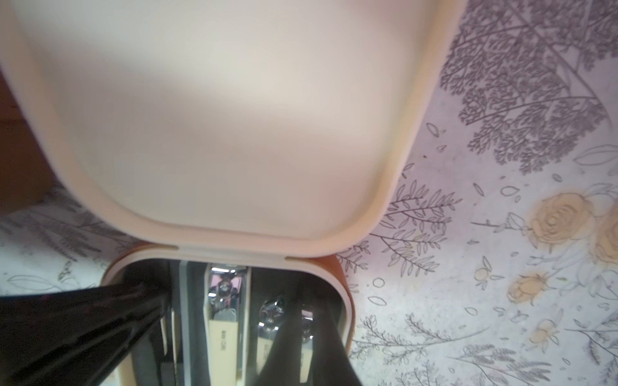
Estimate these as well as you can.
Prompt: Specify the displacement of the fingertips to the large clipper seen at (226, 317), resolved along the gripper's left-right, up-down and forward-back axes. [millimetres] Answer in JSON. Count left and down and forward as positive.
Response: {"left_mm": 36, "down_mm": 4, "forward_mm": 0}

